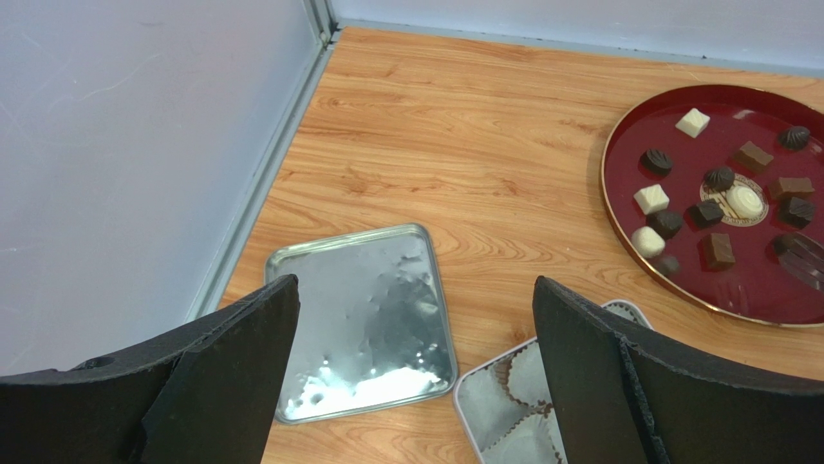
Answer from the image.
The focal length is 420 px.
<question>With a left-right mirroring error, which side of the gripper would the flat silver tin lid show up on in the camera image, left or right?</question>
<answer>right</answer>
<question>Laying a cloth over one half of the frame, right or left, which half leaves the round dark-red plate located at (763, 281) uncovered?</question>
<answer>left</answer>
